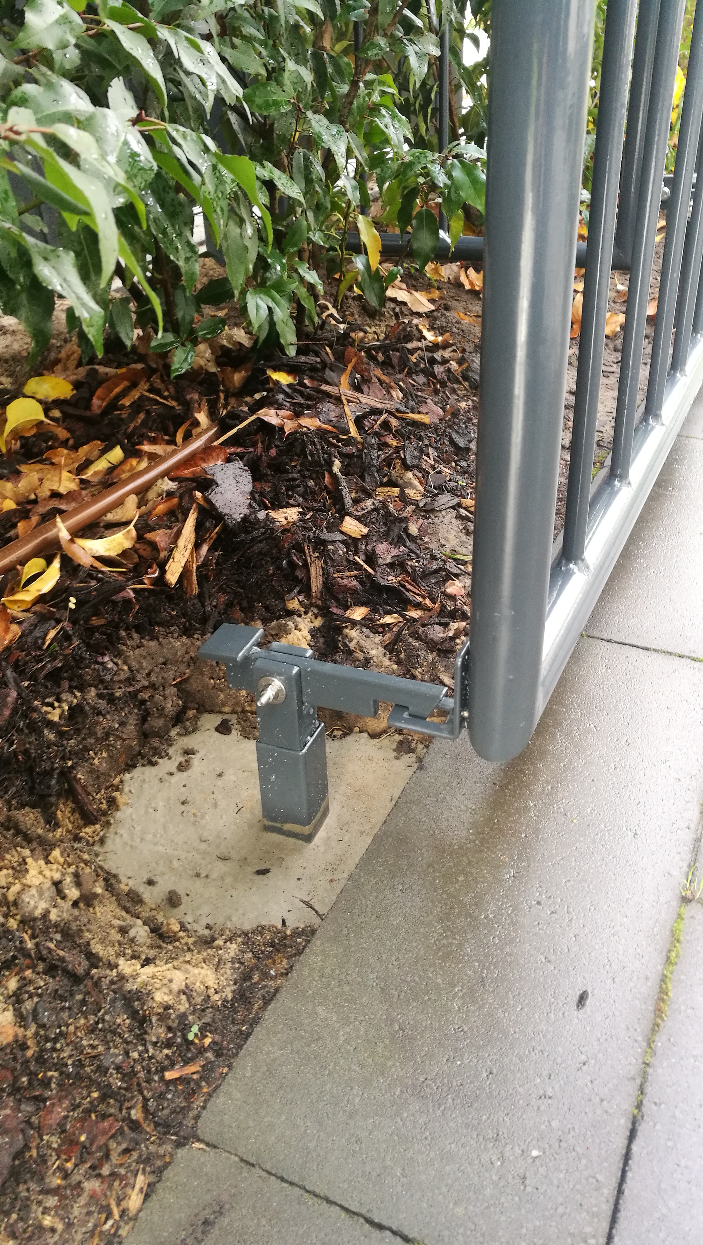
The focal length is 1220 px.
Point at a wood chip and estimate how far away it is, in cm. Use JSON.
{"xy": [182, 548], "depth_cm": 114.6}
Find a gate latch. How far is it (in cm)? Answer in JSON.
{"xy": [300, 722], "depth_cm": 92.4}
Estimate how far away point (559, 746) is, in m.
1.053
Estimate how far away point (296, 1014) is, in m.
0.846
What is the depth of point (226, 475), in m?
1.204
